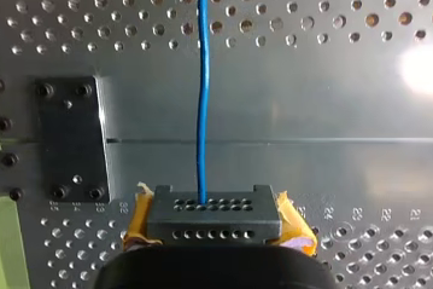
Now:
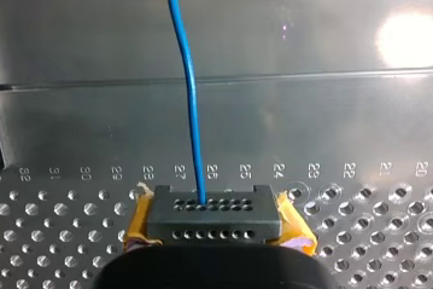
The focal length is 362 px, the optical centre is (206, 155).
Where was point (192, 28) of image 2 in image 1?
[265, 103]
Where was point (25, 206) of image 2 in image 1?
[120, 232]
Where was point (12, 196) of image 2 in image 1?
[111, 224]
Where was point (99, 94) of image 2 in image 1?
[188, 149]
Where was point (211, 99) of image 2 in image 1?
[276, 156]
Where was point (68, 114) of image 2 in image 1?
[162, 162]
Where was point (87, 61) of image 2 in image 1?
[182, 124]
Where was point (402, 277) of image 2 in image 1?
out of view
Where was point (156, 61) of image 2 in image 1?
[235, 126]
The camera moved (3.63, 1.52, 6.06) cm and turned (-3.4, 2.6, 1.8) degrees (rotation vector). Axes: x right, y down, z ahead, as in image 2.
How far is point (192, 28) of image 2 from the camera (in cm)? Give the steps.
Same point in image 1: (265, 103)
Lens distortion: small
Corrected for the turn = (265, 103) rotated by (3.4, -2.6, -1.8) degrees = (247, 80)
Disparity in x = 247 − 192 = 55 px
Pixels from centre = 247 − 206 = 41 px
Depth = (focal length × move right − pixels from centre × move ahead) / disparity = (362 × 3.63 − 41 × 6.06) / 55 = (1314.06 − 248.46) / 55 = 1065.6 / 55 = 19.4 cm
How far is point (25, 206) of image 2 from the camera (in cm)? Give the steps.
Same point in image 1: (120, 232)
Lens distortion: small
Corrected for the turn = (120, 232) rotated by (3.4, -2.6, -1.8) degrees = (106, 213)
Disparity in x = 106 − 25 = 81 px
Pixels from centre = 106 − 206 = -100 px
Depth = (focal length × move right − pixels from centre × move ahead) / disparity = (362 × 3.63 − (-100) × 6.06) / 81 = (1314.06 − (-606)) / 81 = 1920.06 / 81 = 23.7 cm
